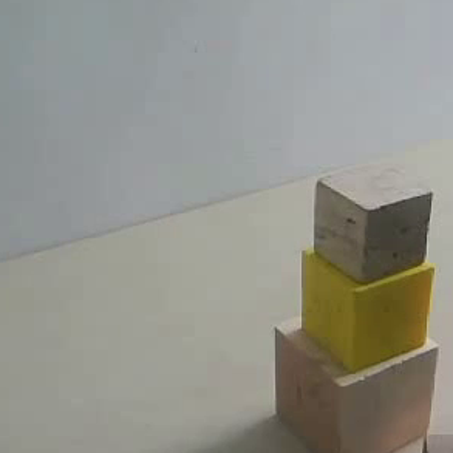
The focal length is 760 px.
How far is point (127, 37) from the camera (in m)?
0.696
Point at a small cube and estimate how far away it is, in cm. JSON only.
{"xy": [370, 211], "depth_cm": 41.9}
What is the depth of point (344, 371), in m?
0.476
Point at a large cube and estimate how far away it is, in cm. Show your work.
Position in the image: (359, 416)
Opposite edges: (275, 388), (429, 413)
Size in the image = √((429 - 275)² + (413 - 388)²) = 156 px
Actual size ≈ 11.0 cm
Distance from the camera = focal length × actual size / size in the image = 760 × 11.0 / 156 = 53.6 cm
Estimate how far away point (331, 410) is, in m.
0.484
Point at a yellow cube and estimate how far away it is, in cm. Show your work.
Position in the image: (373, 322)
Opposite edges: (304, 308), (427, 321)
Size in the image = √((427 - 304)² + (321 - 308)²) = 124 px
Actual size ≈ 8.0 cm
Distance from the camera = focal length × actual size / size in the image = 760 × 8.0 / 124 = 49.0 cm
